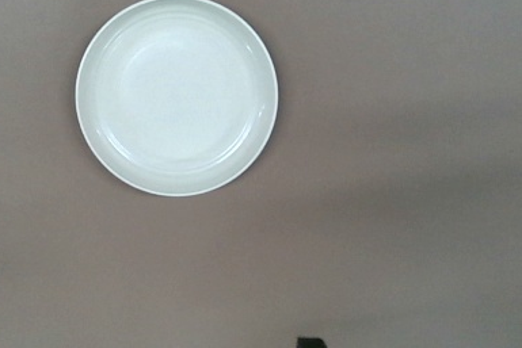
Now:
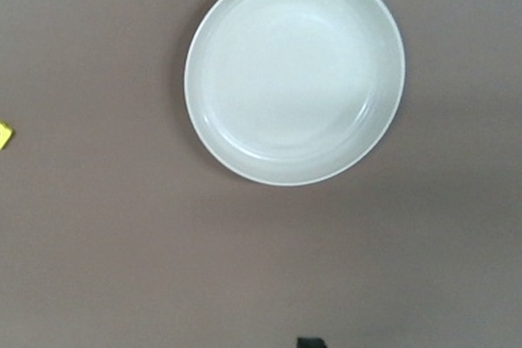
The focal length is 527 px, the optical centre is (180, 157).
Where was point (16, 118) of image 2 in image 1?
out of view
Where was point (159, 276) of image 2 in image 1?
[86, 290]
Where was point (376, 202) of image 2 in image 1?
[278, 205]
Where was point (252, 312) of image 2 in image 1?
[178, 318]
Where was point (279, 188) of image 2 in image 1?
[185, 199]
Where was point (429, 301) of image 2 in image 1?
[346, 296]
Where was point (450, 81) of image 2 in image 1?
[329, 86]
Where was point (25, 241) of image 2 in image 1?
out of view
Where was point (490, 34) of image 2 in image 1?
[359, 39]
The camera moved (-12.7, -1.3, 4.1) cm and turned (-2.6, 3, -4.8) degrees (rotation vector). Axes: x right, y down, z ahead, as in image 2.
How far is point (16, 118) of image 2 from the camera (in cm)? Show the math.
Match in image 1: out of view, so can't triangulate
Estimated depth ≈ 49.7 cm
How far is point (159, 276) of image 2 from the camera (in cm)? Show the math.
Match in image 1: (86, 290)
Lens distortion: small
Without the rotation = (86, 290) rotated by (2.6, -3, 4.8) degrees = (48, 257)
Shift in x = 48 - 159 = -111 px
Pixels from centre = 48 - 180 = -132 px
Depth = (focal length * move right - pixels from centre * move ahead) / shift = (527 * (-12.7) - (-132) * 4.1) / (-111) = (-6692.9 - (-541.2)) / (-111) = -6151.7 / (-111) = 55.4 cm
